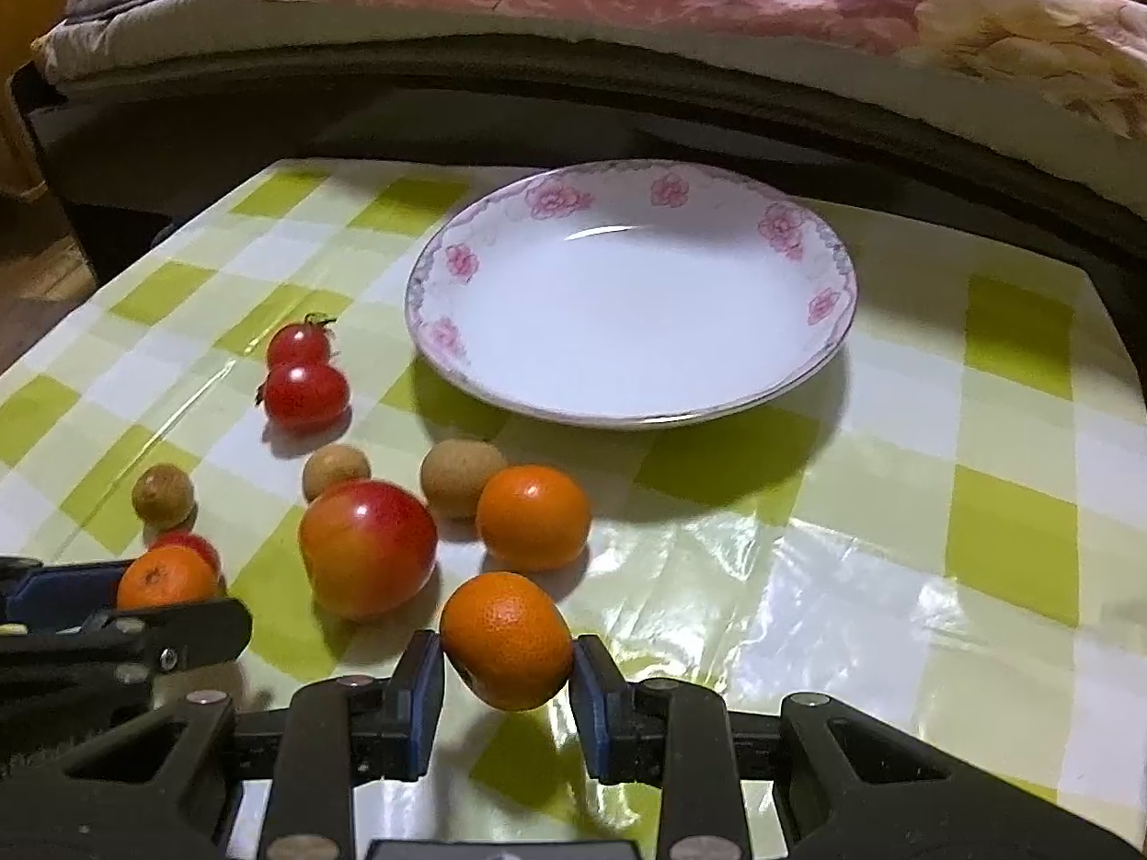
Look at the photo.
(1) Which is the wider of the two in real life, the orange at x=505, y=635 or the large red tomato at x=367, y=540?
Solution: large red tomato
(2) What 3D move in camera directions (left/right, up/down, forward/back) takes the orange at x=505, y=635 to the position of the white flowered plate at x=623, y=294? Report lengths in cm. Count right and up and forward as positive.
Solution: (5.2, 11.4, 15.6)
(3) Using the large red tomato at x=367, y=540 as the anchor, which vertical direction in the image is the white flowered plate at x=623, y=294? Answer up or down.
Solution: up
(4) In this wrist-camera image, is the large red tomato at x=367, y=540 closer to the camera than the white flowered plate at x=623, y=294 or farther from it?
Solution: closer
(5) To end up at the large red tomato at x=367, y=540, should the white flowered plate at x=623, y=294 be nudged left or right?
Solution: left
